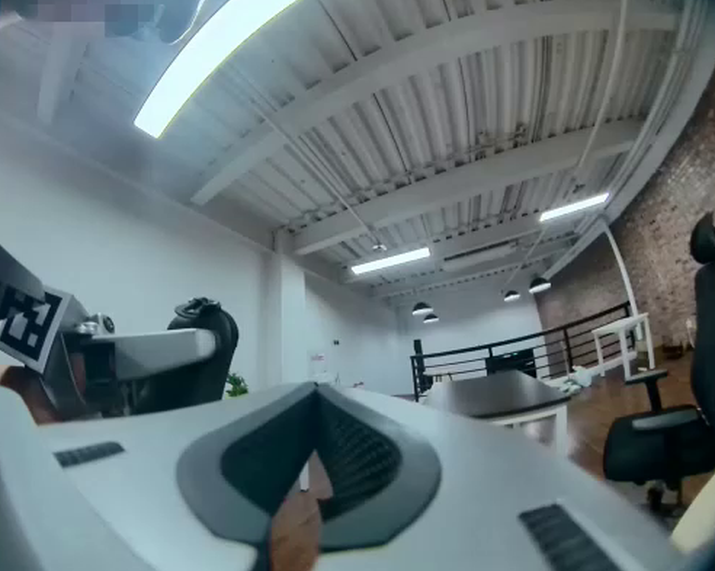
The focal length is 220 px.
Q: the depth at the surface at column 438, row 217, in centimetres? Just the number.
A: 351.5
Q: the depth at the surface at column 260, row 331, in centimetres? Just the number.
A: 270.0
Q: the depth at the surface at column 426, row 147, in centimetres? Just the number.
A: 215.1
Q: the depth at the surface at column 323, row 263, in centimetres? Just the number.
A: 438.1
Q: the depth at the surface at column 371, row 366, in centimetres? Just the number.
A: 570.3
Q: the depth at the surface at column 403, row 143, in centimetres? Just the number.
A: 206.8
